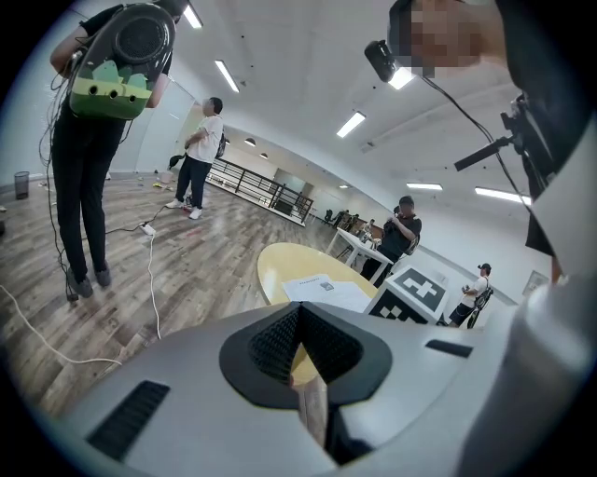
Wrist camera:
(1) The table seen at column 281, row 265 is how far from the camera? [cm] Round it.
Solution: about 44cm
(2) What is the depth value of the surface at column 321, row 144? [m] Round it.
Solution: about 4.08m
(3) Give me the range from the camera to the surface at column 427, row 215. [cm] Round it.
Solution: about 397cm
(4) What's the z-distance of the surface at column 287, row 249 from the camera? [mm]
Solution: about 582mm
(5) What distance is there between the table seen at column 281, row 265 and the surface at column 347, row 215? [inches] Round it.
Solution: about 212in
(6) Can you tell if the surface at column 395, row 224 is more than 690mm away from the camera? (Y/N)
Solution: Y
